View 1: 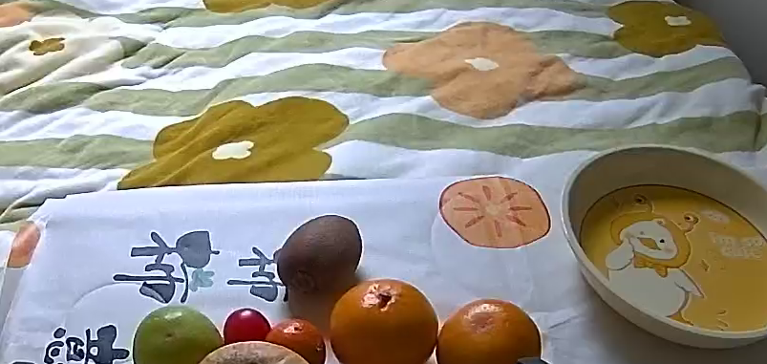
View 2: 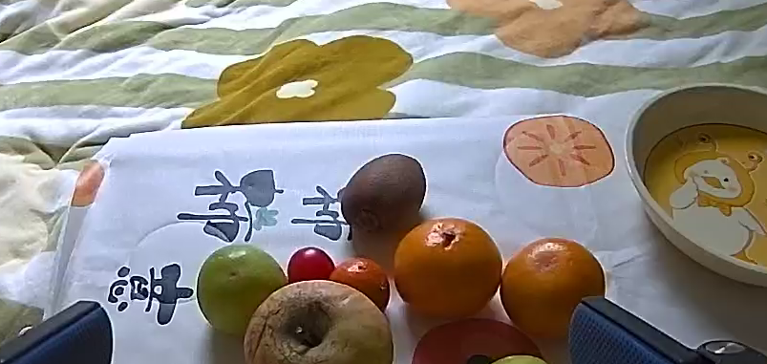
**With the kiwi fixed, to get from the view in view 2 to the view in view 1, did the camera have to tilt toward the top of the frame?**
Yes.

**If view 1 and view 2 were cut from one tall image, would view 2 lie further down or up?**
Down.

